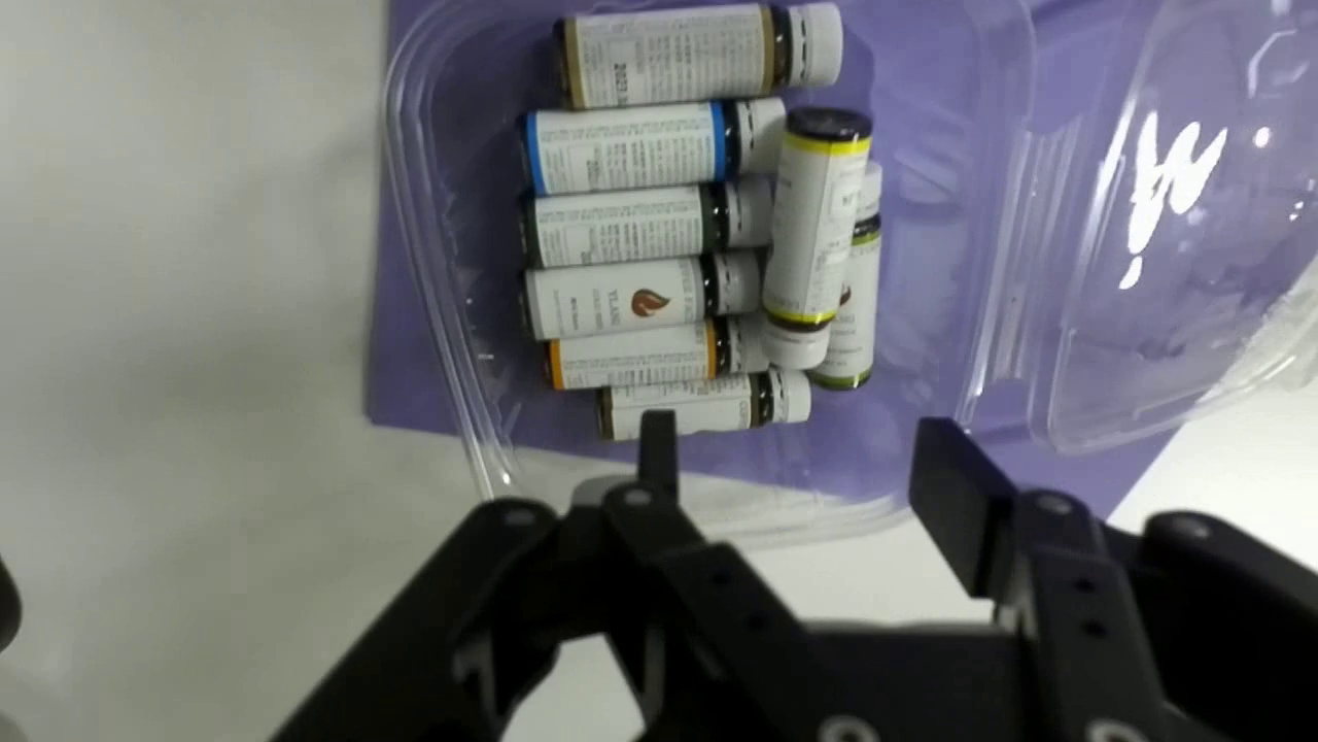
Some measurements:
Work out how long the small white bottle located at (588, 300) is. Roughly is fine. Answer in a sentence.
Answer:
The real-world length of the small white bottle located at (588, 300) comes to approximately 0.08 m.
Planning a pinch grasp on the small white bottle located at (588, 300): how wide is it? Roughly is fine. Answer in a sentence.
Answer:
To fit around the small white bottle located at (588, 300), the fingers should spread 0.02 m.
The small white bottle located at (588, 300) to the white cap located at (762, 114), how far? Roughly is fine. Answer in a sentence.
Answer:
The Euclidean distance from the small white bottle located at (588, 300) to the white cap located at (762, 114) measures 0.08 m.
